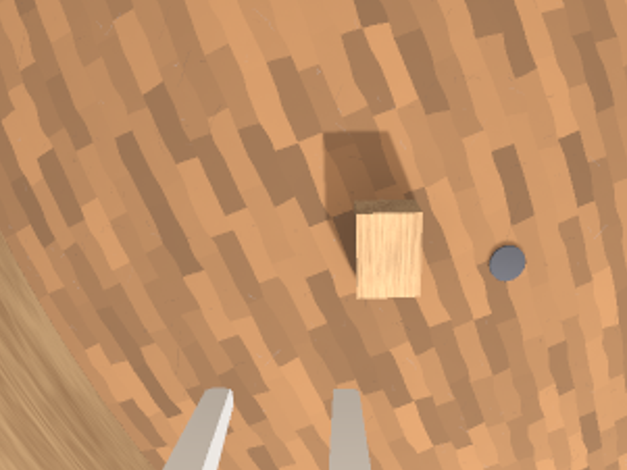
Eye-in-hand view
Which of these is closer to the viewer: point column 61, row 331 or point column 19, row 134? point column 19, row 134
The coin located at column 507, row 263 is how far from the camera in centimeters? Number only. 30.1
Find the distance between the block located at column 388, row 248 and the camera. In centimeters, please. Number only. 27.4
Is point column 240, row 460 less than 15 centimeters out from the lens? no
Could you estimate how far point column 544, row 236 is from the camera in centimeters? Number only. 29.6
At what distance from the camera does point column 307, row 59 appear in centimeters? Number only. 27.1
